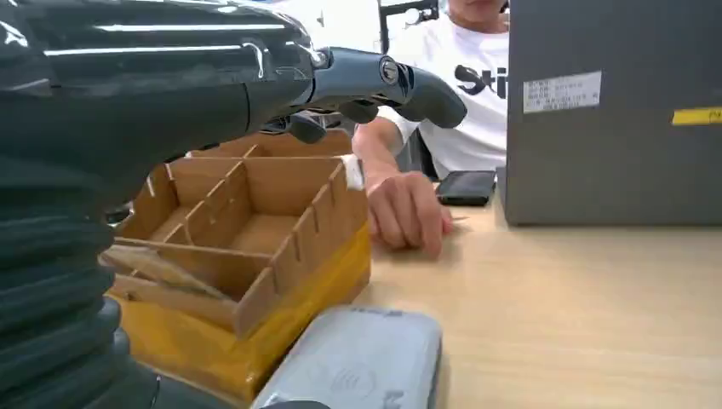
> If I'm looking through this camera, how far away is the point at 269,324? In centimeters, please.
20.1 cm
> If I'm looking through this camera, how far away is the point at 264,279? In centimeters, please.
19.5 cm
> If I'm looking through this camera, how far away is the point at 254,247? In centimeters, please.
29.7 cm
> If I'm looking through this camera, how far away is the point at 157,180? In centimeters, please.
33.6 cm
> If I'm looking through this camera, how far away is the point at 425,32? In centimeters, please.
80.7 cm
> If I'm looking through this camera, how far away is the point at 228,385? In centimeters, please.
20.0 cm
